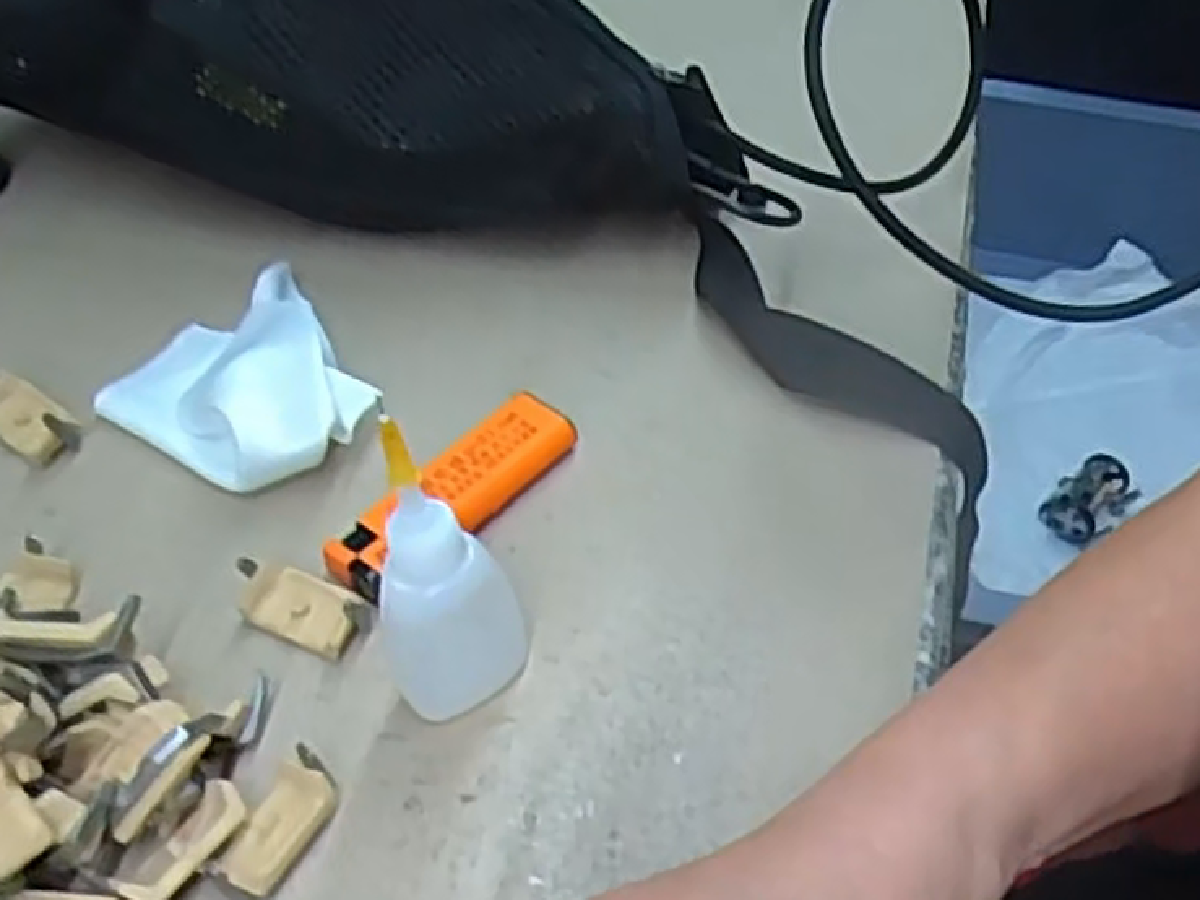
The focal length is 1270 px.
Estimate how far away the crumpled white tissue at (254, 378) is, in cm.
38.7
